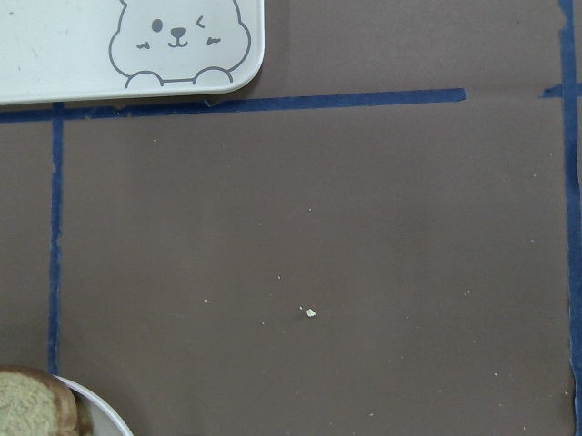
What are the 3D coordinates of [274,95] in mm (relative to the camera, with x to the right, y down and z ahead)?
(-14, -94, 328)

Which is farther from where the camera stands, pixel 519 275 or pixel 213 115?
pixel 213 115

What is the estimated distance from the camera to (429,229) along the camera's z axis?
311 mm

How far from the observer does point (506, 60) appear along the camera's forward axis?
1.011ft

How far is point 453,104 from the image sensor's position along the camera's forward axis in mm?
311

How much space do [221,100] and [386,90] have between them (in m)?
0.128

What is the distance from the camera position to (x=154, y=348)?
33.2 cm

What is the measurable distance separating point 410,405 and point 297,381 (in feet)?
0.276

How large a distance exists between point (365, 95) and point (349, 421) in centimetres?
24.5

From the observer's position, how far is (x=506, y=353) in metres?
0.301

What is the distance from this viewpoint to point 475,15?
31.2 cm

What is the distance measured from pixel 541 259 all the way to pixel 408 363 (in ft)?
0.399

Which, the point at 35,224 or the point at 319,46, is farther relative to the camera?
the point at 35,224

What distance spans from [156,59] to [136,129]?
5.9 centimetres

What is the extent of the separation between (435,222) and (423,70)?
115 mm

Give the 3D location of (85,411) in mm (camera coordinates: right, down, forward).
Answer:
(-158, 149, 319)

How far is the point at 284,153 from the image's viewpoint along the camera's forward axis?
1.067 ft

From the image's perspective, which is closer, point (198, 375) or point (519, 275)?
point (519, 275)

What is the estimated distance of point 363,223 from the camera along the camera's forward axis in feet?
1.038

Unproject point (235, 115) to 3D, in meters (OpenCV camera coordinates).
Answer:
(-0.045, -0.079, 0.331)

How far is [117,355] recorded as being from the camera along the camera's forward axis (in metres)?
0.335
